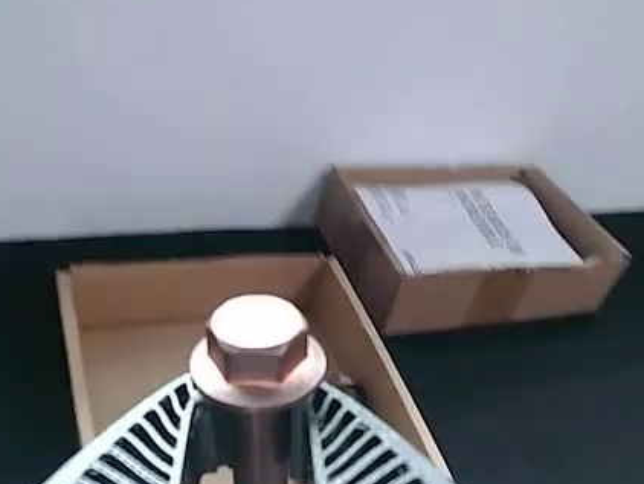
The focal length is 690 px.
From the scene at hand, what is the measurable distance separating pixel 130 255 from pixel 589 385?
0.295 meters

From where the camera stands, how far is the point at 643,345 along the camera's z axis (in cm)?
49.2

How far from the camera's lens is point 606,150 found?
57.3 cm

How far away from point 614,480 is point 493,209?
0.192m

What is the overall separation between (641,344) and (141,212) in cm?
35.5

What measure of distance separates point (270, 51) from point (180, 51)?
51mm

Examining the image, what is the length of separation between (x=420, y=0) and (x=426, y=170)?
0.404 feet

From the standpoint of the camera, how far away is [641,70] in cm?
52.9

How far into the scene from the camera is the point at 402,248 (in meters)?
0.418

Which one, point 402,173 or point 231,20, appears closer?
point 231,20

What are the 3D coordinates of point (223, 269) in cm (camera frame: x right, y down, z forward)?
(-5.1, 1.4, 36.1)

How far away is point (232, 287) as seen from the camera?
14.54 inches

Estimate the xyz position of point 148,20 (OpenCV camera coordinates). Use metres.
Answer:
(-0.085, -0.108, 0.346)

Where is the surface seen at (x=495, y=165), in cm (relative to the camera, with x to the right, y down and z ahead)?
(13.0, -5.7, 52.6)

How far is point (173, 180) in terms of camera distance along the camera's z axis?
41.4 cm

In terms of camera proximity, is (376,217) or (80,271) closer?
(80,271)

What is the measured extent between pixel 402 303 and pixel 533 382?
0.101 meters

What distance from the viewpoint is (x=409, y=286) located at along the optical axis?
39.6cm

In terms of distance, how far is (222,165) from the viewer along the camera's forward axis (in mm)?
424

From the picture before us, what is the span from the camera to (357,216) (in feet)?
1.400

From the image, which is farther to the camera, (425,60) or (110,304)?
(425,60)
